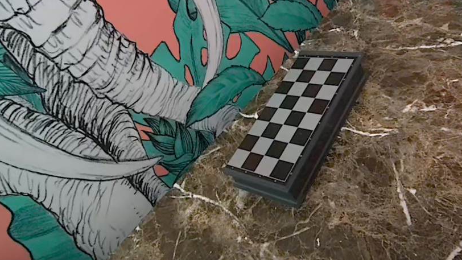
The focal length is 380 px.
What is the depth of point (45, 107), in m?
0.528
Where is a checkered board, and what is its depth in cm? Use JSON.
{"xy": [275, 162], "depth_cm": 52.7}
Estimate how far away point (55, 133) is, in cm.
54.5
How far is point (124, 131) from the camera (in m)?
0.611
